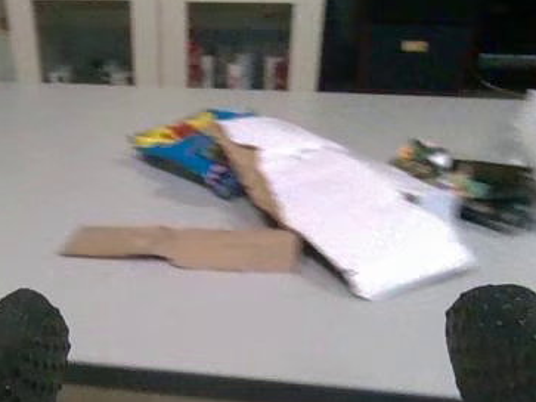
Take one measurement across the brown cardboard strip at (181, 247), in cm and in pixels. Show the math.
Real size ≈ 16.0 cm
Endpoints: (65, 245), (299, 251)
Size in the image = √((299 - 65)² + (251 - 245)²) = 234 px
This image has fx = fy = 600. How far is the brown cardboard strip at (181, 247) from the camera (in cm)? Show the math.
Depth = focal length × real size / size in the image = 600 × 16.0 / 234 = 41.0 cm
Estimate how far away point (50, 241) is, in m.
0.418
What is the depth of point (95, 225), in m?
0.445
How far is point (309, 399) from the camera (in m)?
0.283
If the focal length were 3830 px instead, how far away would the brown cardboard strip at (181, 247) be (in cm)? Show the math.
Depth = focal length × real size / size in the image = 3830 × 16.0 / 234 = 261.9 cm
